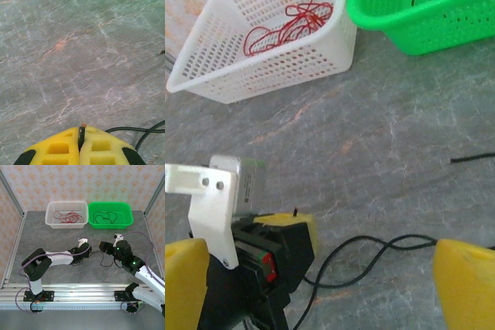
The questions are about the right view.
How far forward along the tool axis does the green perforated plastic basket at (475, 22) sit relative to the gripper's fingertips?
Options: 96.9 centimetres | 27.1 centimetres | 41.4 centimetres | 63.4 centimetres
27.1 centimetres
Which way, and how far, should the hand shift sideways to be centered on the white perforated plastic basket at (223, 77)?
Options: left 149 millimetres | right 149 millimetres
left 149 millimetres
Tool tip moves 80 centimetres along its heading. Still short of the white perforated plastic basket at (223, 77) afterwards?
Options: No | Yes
No
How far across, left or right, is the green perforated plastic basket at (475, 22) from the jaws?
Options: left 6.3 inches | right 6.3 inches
right 6.3 inches
